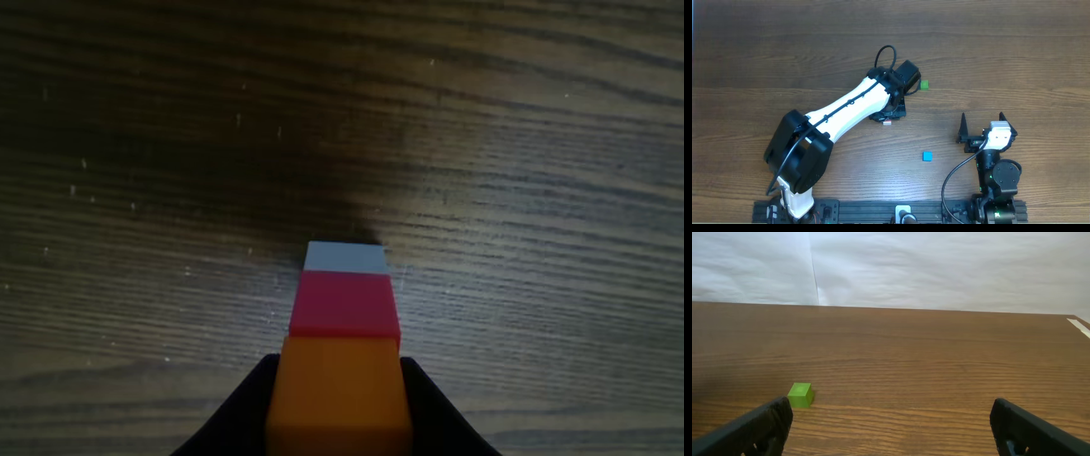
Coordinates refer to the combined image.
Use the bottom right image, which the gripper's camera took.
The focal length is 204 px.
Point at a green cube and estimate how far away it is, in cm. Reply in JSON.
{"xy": [800, 394], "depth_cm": 29.5}
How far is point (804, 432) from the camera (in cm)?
27.0
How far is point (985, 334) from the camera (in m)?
0.510
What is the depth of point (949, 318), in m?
0.585
